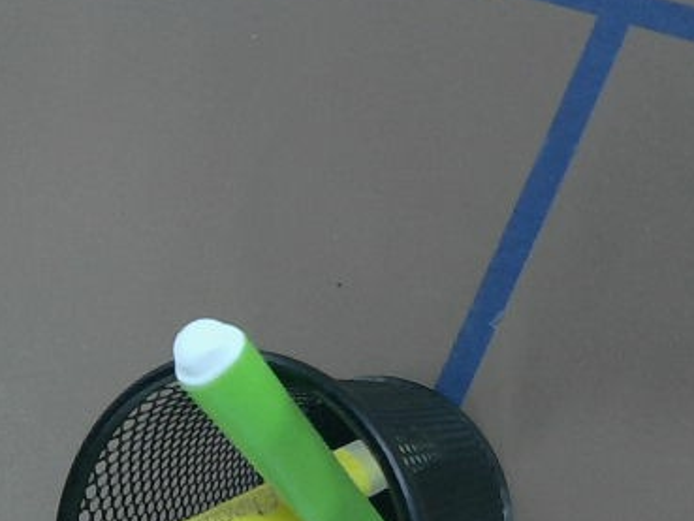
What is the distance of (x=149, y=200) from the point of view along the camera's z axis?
32.1cm

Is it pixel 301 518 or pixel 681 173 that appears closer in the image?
pixel 301 518

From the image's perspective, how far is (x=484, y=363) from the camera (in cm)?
26.7

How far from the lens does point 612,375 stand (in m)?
0.253

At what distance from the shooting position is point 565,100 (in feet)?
0.882

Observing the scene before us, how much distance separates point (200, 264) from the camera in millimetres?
309

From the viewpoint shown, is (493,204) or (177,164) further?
(177,164)

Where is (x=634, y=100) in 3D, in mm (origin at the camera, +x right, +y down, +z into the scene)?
(85, -47, 261)

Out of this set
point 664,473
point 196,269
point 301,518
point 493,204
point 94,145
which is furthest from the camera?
point 94,145

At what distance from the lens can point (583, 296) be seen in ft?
0.849

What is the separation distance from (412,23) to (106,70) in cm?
12.4

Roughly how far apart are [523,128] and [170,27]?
0.466 ft

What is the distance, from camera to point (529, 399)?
26.0 cm

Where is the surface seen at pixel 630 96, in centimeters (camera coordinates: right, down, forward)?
(8.4, -4.9, 26.2)

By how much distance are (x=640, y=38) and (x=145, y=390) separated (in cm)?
17.6

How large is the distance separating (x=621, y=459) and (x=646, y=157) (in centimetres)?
8.8

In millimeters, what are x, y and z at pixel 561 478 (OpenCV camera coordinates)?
(62, 63, 254)

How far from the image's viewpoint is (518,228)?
0.269 meters

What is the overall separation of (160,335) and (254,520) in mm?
119

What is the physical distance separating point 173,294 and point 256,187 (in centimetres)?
4.9

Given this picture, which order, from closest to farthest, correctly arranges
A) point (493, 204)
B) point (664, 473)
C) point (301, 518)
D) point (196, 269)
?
point (301, 518), point (664, 473), point (493, 204), point (196, 269)

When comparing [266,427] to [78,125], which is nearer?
[266,427]

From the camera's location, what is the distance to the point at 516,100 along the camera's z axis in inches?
10.80
